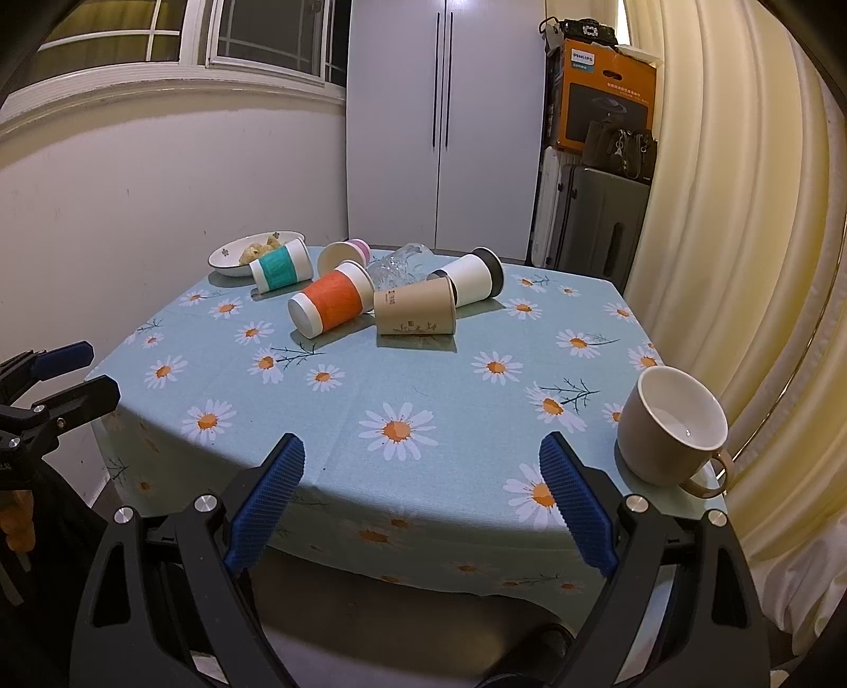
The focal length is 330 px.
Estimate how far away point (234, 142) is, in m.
0.767
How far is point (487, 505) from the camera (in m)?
0.215
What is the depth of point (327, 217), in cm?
155.1
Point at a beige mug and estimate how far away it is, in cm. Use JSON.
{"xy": [677, 450], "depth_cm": 17.4}
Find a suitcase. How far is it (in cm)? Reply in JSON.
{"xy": [601, 208], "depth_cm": 98.1}
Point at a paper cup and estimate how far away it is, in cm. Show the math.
Location: (424, 307)
Opposite edges: (373, 308), (454, 305)
Apparent size = √((454 − 373)² + (308 − 305)²) = 81 px
Actual size ≈ 8.9 cm
Distance from the camera = focal length × actual size ÷ apparent size = 330 × 8.9 ÷ 81 = 36.3 cm
